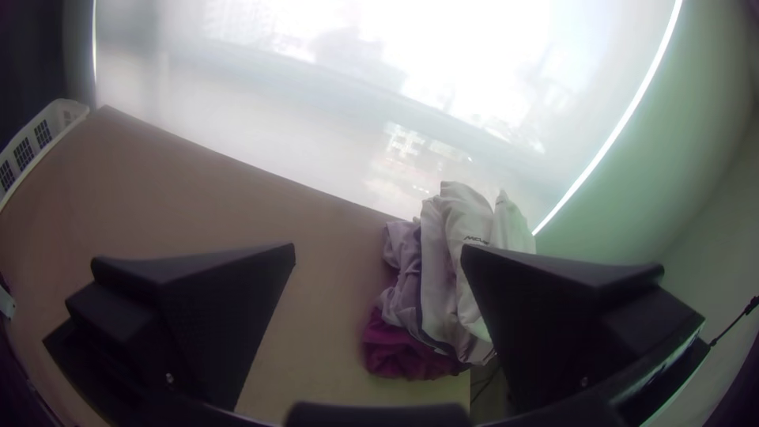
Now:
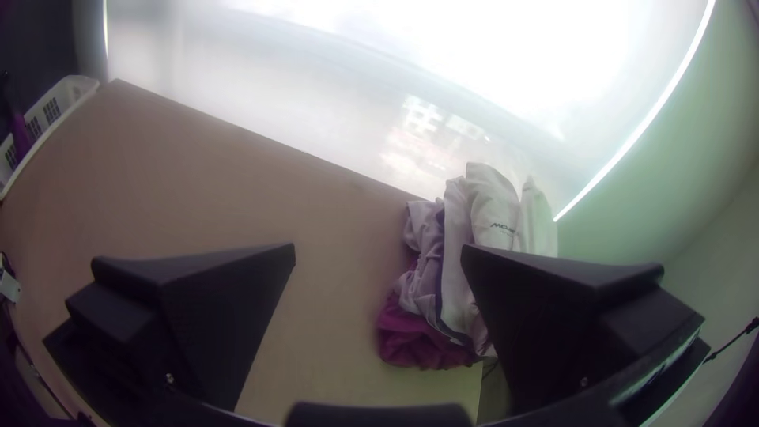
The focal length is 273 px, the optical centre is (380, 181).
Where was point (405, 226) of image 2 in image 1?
[385, 245]
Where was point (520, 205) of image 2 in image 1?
[493, 218]
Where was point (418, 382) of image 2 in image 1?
[406, 392]
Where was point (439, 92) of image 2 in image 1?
[413, 117]
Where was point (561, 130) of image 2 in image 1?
[534, 145]
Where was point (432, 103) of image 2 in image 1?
[411, 128]
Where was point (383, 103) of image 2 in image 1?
[360, 129]
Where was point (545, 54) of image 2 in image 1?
[513, 74]
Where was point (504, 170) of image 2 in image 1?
[481, 188]
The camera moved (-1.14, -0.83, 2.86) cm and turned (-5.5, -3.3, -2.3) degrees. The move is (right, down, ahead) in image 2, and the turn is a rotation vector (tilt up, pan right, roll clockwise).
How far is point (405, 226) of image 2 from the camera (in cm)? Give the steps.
Match in image 1: (385, 245)
Lens distortion: small
Without the rotation = (385, 245) rotated by (5.5, 3.3, 2.3) degrees = (399, 218)
Parallax in y = 218 − 226 = -8 px, too small to triangulate
Depth ≈ 55.3 cm
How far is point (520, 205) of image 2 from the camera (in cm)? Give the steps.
Match in image 1: (493, 218)
Lens distortion: too large to triangulate
Depth ≈ 42.0 cm
